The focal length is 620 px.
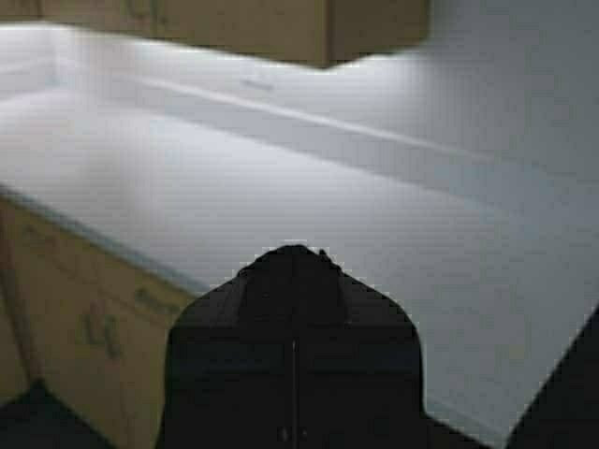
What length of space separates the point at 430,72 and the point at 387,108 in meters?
0.134

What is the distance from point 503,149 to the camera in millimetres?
1240

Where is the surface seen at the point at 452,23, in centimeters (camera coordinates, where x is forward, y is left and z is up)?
(121.0, -29.5, 42.8)

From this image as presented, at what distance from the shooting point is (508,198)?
1271 mm

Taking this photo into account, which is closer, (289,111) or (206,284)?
(206,284)

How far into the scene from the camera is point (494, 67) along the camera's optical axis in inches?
46.87

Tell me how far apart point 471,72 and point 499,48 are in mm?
72

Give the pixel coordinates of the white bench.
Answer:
(309,215)

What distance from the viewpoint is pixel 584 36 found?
3.516ft

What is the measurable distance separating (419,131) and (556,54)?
1.056ft

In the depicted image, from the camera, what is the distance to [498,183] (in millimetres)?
1272

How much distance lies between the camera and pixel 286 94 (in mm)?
1541

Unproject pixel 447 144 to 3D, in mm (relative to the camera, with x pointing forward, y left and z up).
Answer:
(1314, -310, 209)

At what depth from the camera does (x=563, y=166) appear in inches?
46.29

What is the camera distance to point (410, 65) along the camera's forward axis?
4.262 feet

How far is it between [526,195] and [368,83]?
421mm
